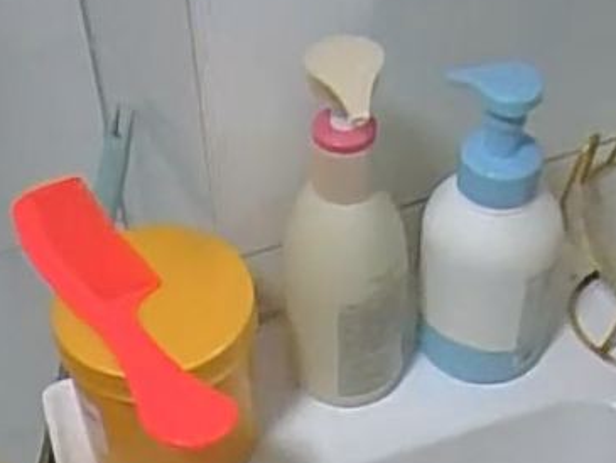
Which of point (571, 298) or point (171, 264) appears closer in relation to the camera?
point (171, 264)

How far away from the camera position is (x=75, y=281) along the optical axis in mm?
625

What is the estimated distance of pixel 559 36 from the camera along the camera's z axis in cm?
81.5

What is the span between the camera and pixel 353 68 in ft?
1.929

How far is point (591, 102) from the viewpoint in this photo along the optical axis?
843 mm

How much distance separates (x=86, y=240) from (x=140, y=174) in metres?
0.241

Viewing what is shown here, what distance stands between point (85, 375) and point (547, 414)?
29.5cm

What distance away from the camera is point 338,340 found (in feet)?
2.212

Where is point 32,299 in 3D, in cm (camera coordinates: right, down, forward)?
(-28.9, 7.2, 116.9)

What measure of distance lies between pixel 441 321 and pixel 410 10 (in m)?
0.251

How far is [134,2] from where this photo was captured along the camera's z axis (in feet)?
3.245

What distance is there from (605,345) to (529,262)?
0.412 ft

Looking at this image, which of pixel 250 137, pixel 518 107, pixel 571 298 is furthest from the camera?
pixel 571 298

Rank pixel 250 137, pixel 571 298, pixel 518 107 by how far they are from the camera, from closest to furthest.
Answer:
pixel 518 107, pixel 250 137, pixel 571 298

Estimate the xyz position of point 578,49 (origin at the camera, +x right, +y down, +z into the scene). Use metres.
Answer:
(0.190, -0.128, 0.822)

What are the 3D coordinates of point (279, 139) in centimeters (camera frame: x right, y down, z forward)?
(-1.8, -5.5, 68.3)

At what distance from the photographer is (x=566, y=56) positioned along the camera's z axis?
825 millimetres

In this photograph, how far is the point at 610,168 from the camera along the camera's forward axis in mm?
741

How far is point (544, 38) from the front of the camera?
0.818 meters

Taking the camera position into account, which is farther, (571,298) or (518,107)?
(571,298)

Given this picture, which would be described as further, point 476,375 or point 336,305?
point 476,375

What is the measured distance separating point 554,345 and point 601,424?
72 mm

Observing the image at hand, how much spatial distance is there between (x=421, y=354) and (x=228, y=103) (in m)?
0.212
